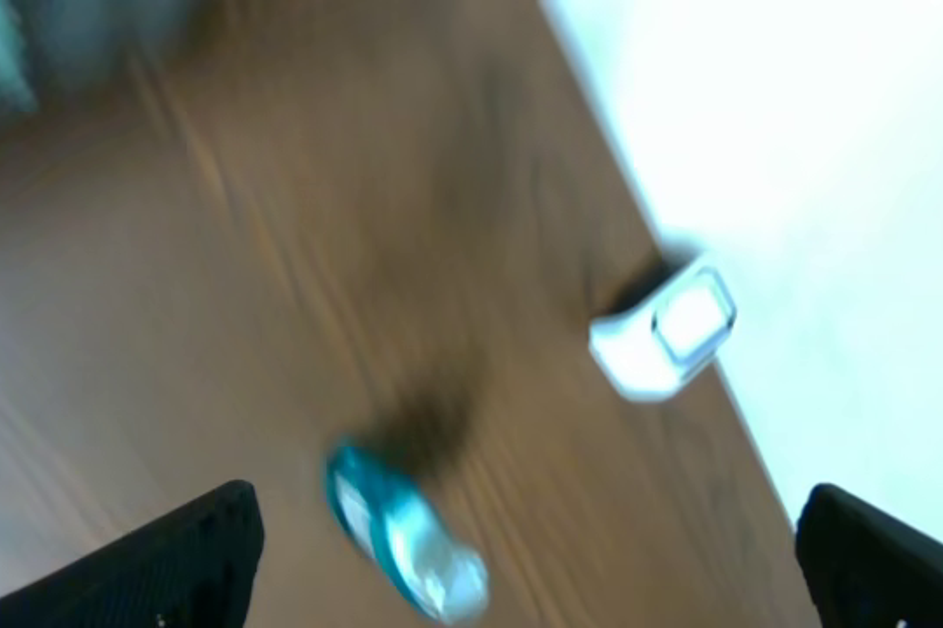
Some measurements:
Taken left-right from the claw, the blue bottle at x=435, y=569 is located 5.0 cm left.
In the eye-in-hand camera, the up/down gap between the gripper's aim and the blue bottle at x=435, y=569 is 19.3 cm down.
In this image, the depth of the blue bottle at x=435, y=569 is roughly 31.4 cm.
